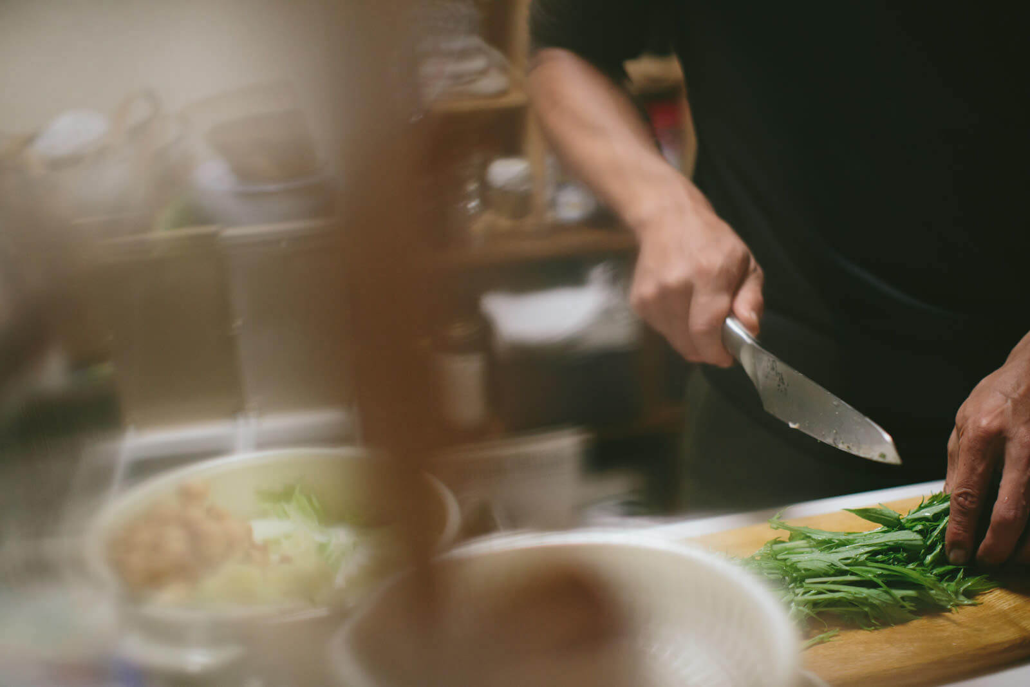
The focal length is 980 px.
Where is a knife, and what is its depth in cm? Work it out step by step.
Location: (806, 400)
Endpoints: (722, 338), (899, 463)
Size in the image = sqrt((899 - 722)^2 + (463 - 338)^2) = 217 px
True size ≈ 18.3 cm
Distance = focal length * true size / size in the image = 980 * 18.3 / 217 = 82.6 cm
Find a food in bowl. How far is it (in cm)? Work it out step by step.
Location: (250, 551)
Endpoints: (109, 549), (398, 553)
Size in the image = sqrt((398 - 109)^2 + (553 - 549)^2) = 289 px
True size ≈ 17.1 cm
Distance = focal length * true size / size in the image = 980 * 17.1 / 289 = 58.0 cm
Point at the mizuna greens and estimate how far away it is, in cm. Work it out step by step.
Location: (868, 568)
Endpoints: (747, 566), (992, 582)
Size in the image = sqrt((992 - 747)^2 + (582 - 566)^2) = 246 px
True size ≈ 20.2 cm
Distance = focal length * true size / size in the image = 980 * 20.2 / 246 = 80.5 cm
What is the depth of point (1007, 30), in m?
1.018
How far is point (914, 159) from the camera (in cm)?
107.8
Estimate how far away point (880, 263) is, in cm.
112.1
